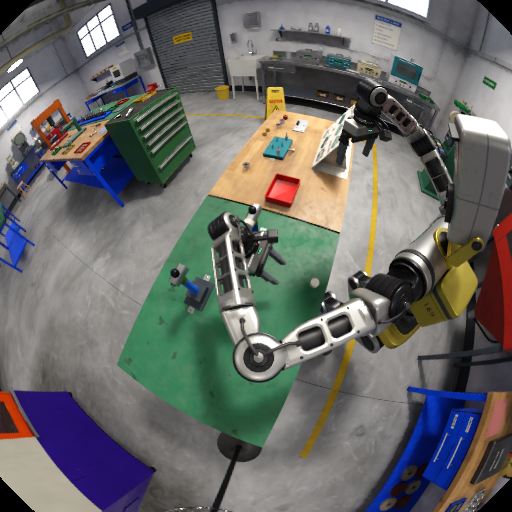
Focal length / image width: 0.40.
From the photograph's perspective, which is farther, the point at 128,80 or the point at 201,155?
the point at 128,80

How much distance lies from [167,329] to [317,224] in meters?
0.714

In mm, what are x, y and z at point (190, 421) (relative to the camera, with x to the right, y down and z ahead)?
(-484, 1223, 1103)

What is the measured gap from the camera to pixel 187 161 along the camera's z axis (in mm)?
2287

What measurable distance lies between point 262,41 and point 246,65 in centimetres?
72.8

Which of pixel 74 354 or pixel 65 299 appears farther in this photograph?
pixel 65 299

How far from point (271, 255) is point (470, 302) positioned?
227.3 cm

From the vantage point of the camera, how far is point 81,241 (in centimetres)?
190.1

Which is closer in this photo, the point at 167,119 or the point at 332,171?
the point at 332,171

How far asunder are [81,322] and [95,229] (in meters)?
1.137

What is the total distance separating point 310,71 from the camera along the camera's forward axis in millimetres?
2521

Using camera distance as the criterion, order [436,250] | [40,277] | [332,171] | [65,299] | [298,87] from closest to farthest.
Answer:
[436,250] → [332,171] → [65,299] → [40,277] → [298,87]

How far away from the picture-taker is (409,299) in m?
0.328

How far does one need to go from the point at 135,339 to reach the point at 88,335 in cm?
146.1

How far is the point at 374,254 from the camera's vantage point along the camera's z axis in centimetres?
158.2

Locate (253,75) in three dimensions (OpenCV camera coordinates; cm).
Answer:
(-4.3, -310.4, 253.7)

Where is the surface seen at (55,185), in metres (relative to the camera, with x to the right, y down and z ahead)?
(-4.386, -1.542, 2.713)

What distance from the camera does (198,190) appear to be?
2.030 meters

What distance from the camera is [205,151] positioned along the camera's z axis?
7.703 ft

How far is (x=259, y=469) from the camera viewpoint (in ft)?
2.961

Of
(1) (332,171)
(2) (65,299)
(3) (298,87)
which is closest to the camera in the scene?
(1) (332,171)

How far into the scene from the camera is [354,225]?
172.0 centimetres

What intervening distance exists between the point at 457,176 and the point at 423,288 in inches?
9.60
